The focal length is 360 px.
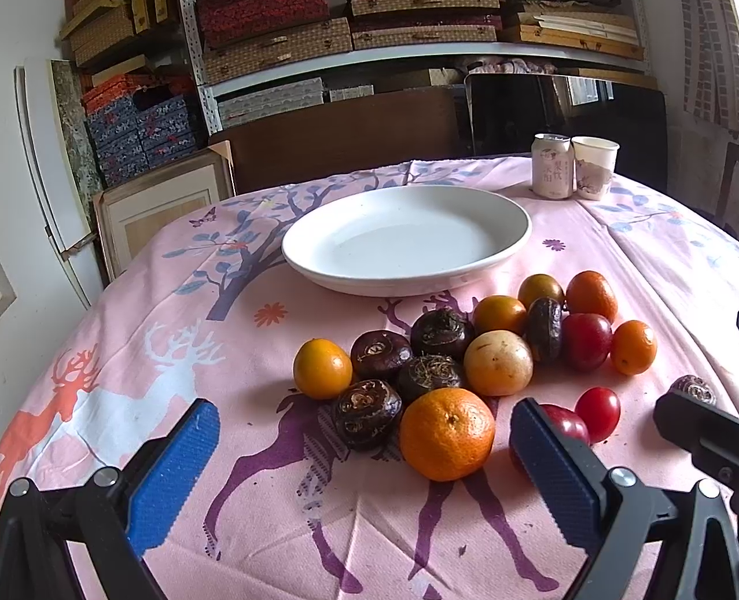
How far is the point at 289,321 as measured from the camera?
11.80 inches

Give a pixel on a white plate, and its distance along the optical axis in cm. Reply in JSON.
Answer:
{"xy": [508, 212], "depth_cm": 36.7}

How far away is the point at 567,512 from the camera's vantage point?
2.66 inches

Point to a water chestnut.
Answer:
(368,413)

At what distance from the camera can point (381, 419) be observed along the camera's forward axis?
18.2cm

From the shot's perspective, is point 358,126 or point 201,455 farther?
point 358,126

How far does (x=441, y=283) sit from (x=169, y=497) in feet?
0.763

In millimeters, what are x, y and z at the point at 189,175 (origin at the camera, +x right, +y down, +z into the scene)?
(-656, -457, 1128)

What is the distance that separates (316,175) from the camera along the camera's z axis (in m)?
1.208

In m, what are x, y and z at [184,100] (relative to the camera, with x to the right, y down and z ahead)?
(-0.723, -0.787, 1.100)

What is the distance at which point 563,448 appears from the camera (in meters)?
0.078

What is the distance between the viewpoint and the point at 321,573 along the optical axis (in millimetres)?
128

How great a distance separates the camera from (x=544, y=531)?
0.413 ft

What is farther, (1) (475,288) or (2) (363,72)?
(2) (363,72)

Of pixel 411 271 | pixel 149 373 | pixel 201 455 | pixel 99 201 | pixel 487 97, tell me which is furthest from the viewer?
pixel 99 201

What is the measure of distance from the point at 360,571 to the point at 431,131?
1.270 meters

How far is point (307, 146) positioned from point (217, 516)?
121.6 centimetres

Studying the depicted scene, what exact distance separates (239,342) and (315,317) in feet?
0.228

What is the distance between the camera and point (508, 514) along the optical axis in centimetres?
13.9
